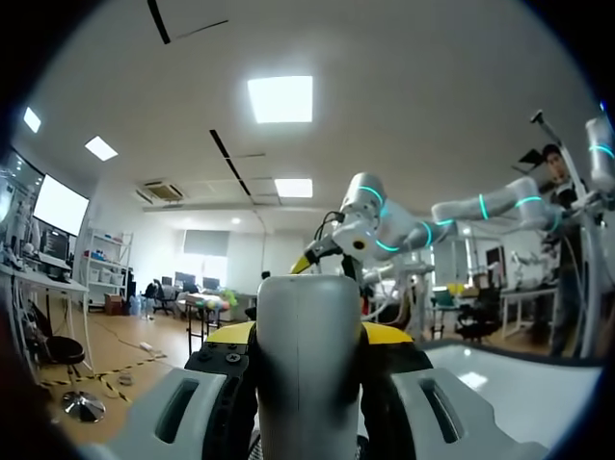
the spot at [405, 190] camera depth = 10.6 ft.
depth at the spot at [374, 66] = 4.1 ft.
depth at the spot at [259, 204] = 13.4 ft.
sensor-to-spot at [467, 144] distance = 6.2 ft.
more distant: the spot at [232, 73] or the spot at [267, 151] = The spot at [267, 151].
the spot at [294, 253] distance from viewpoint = 15.8 ft.
